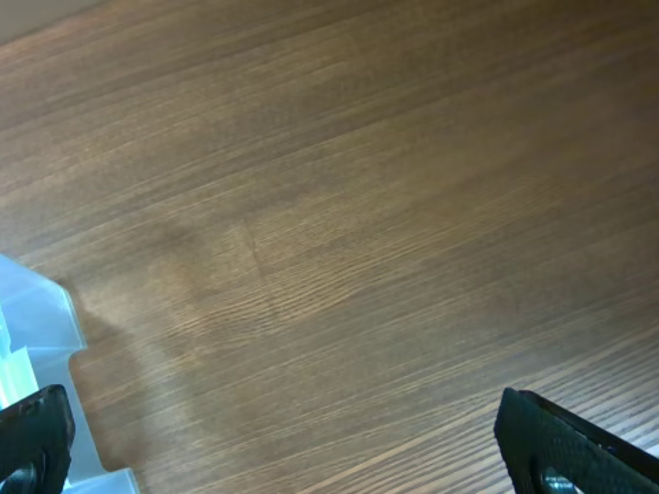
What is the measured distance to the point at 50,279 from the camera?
37.2 cm

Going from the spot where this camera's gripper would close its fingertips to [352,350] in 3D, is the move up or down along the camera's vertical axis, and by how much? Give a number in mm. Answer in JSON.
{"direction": "down", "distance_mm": 50}

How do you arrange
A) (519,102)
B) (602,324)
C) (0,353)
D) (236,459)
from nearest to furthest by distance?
(0,353) < (236,459) < (602,324) < (519,102)

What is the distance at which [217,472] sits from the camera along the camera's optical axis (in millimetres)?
337

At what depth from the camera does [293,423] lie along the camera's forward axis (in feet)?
1.143

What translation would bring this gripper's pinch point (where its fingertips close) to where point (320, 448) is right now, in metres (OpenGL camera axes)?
(0.000, -0.121, -0.250)

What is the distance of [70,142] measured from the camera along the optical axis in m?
0.405

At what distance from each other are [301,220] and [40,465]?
321mm

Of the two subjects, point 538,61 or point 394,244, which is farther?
point 538,61

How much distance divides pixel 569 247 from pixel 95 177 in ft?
1.393

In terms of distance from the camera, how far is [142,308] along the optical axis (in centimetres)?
36.7

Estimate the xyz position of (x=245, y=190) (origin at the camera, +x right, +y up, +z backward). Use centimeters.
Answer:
(-7.7, 5.1, -39.7)

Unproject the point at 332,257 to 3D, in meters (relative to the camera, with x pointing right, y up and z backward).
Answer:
(0.002, -0.009, -0.384)

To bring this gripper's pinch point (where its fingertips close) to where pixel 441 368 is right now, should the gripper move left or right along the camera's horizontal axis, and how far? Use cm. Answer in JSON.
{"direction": "right", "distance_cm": 9.6}

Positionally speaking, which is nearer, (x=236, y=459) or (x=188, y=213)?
(x=236, y=459)

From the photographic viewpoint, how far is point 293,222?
39.1 centimetres

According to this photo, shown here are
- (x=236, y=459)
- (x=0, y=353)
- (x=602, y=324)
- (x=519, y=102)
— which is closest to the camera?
(x=0, y=353)

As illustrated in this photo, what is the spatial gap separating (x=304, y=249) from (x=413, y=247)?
0.308 feet

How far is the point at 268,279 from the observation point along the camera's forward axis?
0.377 metres

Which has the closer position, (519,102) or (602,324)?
(602,324)

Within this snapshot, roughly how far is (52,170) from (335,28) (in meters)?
0.308

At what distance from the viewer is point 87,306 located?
36.6cm

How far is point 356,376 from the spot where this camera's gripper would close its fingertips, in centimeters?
27.5

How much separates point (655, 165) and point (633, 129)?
38mm

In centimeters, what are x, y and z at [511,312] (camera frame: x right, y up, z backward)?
(14.8, -5.3, -37.6)

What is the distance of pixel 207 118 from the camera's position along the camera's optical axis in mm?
415

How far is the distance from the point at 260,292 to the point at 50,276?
0.187 metres
